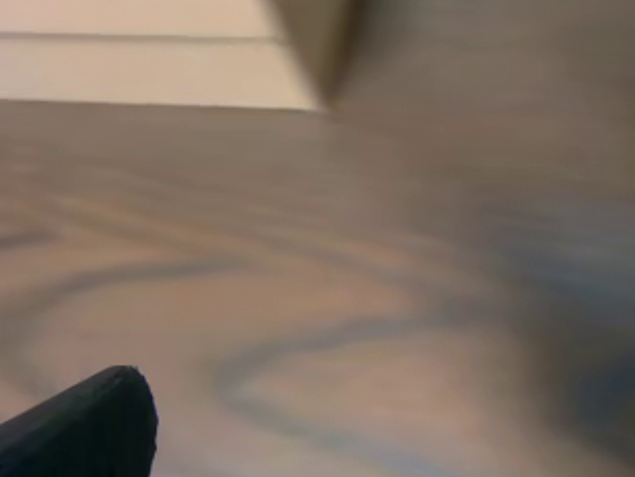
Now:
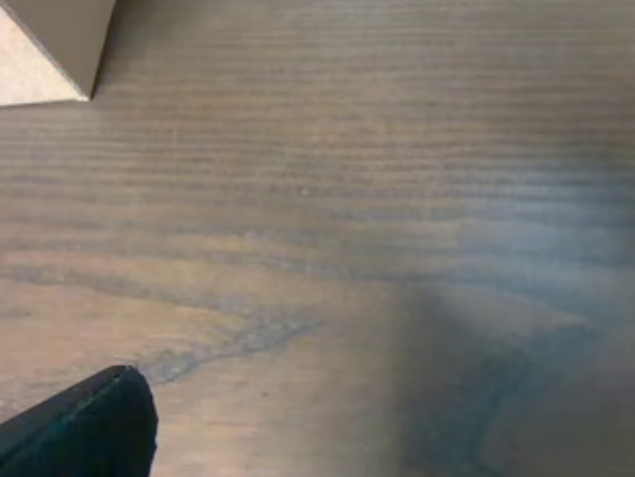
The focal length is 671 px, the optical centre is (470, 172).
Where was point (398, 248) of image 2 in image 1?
[551, 264]
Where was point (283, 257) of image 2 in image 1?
[464, 258]
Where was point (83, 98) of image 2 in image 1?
[324, 110]
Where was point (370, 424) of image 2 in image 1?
[521, 392]
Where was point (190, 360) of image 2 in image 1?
[394, 325]
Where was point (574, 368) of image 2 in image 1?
out of view
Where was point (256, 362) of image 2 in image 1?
[441, 334]
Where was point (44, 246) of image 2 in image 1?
[289, 224]
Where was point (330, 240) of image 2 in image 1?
[500, 250]
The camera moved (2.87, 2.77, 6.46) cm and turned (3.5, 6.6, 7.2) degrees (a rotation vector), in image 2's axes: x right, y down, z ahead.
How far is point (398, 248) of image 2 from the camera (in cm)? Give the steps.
Match in image 1: (551, 264)
Lens distortion: small
Corrected for the turn = (551, 264) rotated by (-3.5, -6.6, -7.2) degrees = (487, 299)
Disparity in x = 487 - 398 = 89 px
Pixels from centre = 487 - 470 = 17 px
Depth = (focal length × move right - pixels from centre × move ahead) / disparity = (671 × 2.87 - 17 × 6.46) / 89 = (1925.77 - 109.82) / 89 = 1815.95 / 89 = 20.4 cm
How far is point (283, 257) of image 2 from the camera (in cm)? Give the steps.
Match in image 1: (464, 258)
Lens distortion: small
Corrected for the turn = (464, 258) rotated by (-3.5, -6.6, -7.2) degrees = (400, 306)
Disparity in x = 400 - 283 = 117 px
Pixels from centre = 400 - 470 = -70 px
Depth = (focal length × move right - pixels from centre × move ahead) / disparity = (671 × 2.87 - (-70) × 6.46) / 117 = (1925.77 - (-452.2)) / 117 = 2377.97 / 117 = 20.3 cm
